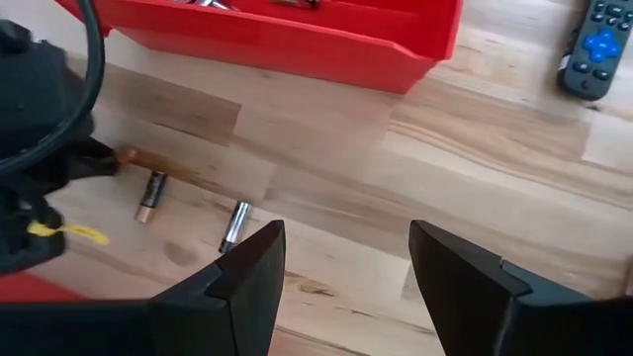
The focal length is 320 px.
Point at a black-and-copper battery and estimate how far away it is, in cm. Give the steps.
Position in the image: (156, 182)
Edges: (142, 221), (161, 171)
Size in pixels = √((161 - 142)² + (221 - 171)²) = 53 px
Physical size ≈ 4.9 cm
Distance = focal length · physical size / size in pixels = 320 · 4.9 / 53 = 29.6 cm
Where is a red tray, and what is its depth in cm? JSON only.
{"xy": [370, 44], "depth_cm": 20.0}
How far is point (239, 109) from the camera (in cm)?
30.7
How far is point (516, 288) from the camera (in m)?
0.063
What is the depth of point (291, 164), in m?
0.298
